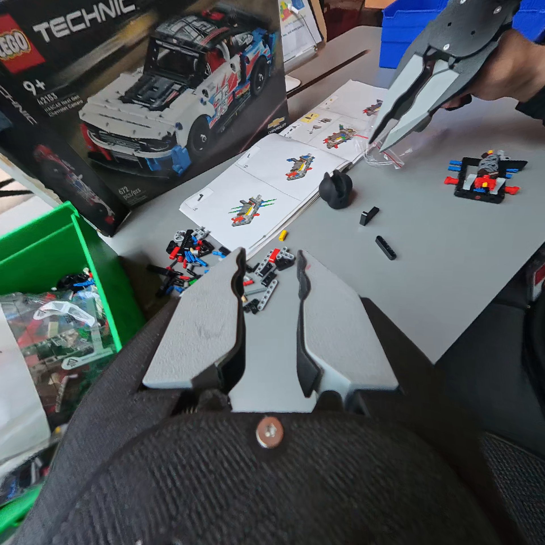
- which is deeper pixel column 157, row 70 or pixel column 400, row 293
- Pixel column 157, row 70
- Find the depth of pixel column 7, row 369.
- About 19.3 centimetres
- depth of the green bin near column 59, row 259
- About 34.0 centimetres
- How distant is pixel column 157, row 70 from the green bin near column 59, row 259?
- About 31.4 centimetres
